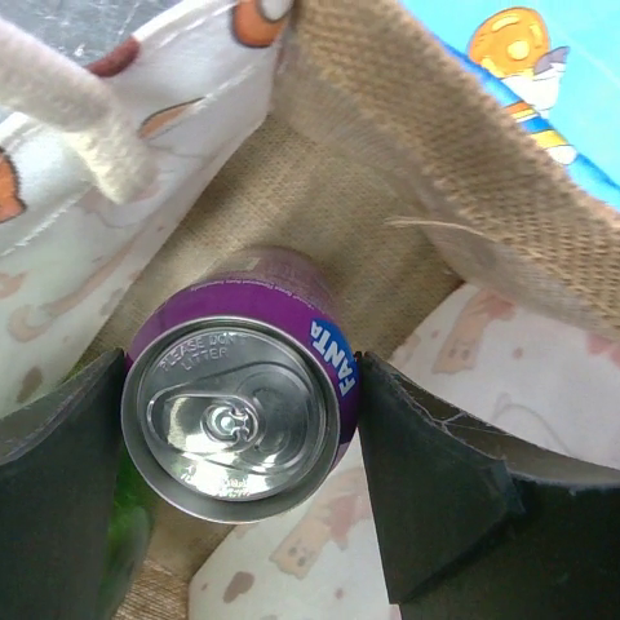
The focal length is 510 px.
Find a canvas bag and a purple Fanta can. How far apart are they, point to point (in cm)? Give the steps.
Canvas bag: pixel (361, 147), depth ≈ 12.6 cm
Purple Fanta can: pixel (240, 397), depth ≈ 11.8 cm
Offset across the image ≈ 6.8 cm
Depth offset = 12.6 - 11.8 = 0.8 cm
Total distance = √(offset across the image² + depth offset²) = √(6.8² + 0.8²) = 6.8 cm
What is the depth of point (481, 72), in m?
0.205
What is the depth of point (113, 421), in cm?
12.4
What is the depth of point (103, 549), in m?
0.117
